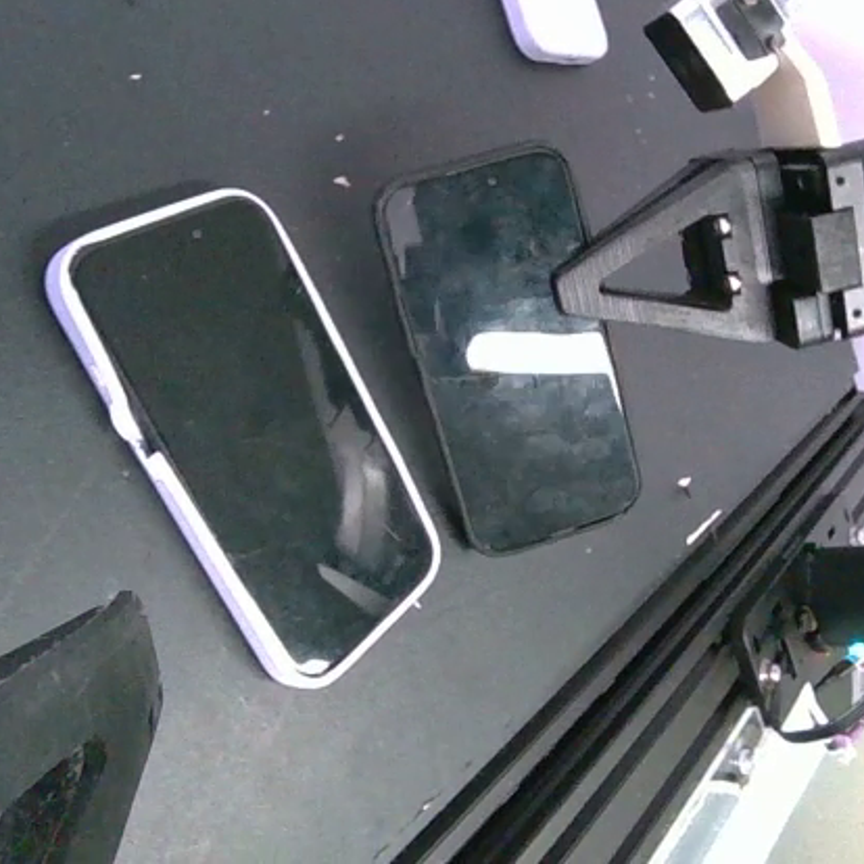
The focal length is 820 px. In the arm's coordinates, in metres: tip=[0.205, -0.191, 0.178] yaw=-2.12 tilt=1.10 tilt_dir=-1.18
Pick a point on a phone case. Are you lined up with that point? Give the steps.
Phone case: pixel (67, 305)
Going straight down, the gripper lands at: (17, 658)
Gap right in the picture ≈ -0.011 m (measured parallel to the ground, though from here the point appears right of the landing spot)
Gap up in the picture ≈ 0.088 m
Picture right, in the arm's axes = (cos(yaw), sin(yaw)) = (cos(-2.12), sin(-2.12)) = (-0.522, -0.853)
Picture up, in the arm's axes = (-sin(yaw), cos(yaw)) = (0.853, -0.522)
Move = gap right · picture right + gap up · picture up = -0.011 · (-0.522, -0.853) + 0.088 · (0.853, -0.522) = (0.081, -0.037) m
Target = tip + move = (0.205, -0.191) + (0.081, -0.037) = (0.286, -0.228) m
Distance to move = √(0.081² + (-0.037)²) = 0.089 m
Lined up (within 0.02 m)? 0.089 ≥ 0.02, so no
